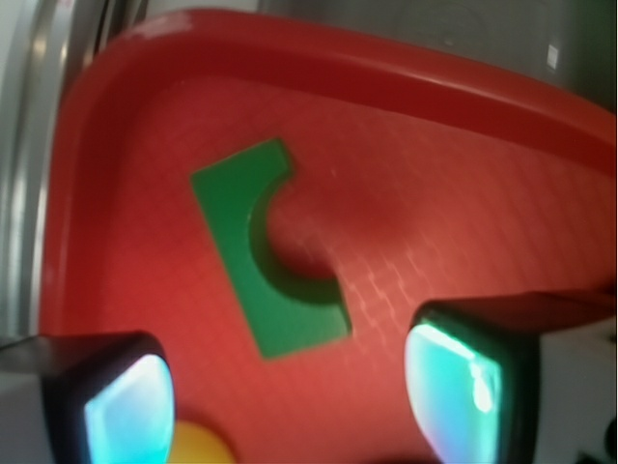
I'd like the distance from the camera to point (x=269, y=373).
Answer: Roughly 12.5cm
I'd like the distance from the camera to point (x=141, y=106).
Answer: Roughly 11.7cm
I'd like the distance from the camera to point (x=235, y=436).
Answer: Roughly 12.8cm
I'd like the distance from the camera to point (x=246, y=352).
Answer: Roughly 12.5cm
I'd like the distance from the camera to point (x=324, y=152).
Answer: Roughly 11.7cm
